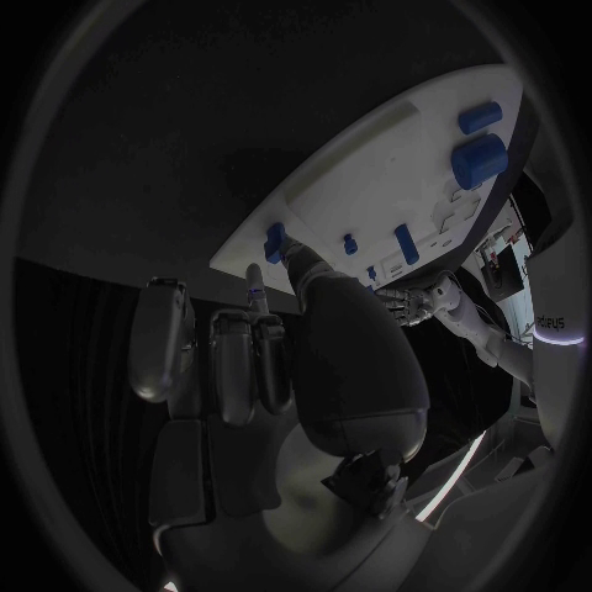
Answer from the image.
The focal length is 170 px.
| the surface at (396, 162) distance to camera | 0.09 metres. |
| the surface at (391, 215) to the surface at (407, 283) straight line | 0.43 metres. |
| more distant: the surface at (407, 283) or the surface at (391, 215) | The surface at (407, 283). |
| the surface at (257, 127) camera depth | 0.08 metres. |
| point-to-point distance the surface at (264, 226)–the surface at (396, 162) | 0.12 metres. |
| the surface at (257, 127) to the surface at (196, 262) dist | 0.14 metres. |
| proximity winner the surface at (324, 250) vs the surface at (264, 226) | The surface at (264, 226). |
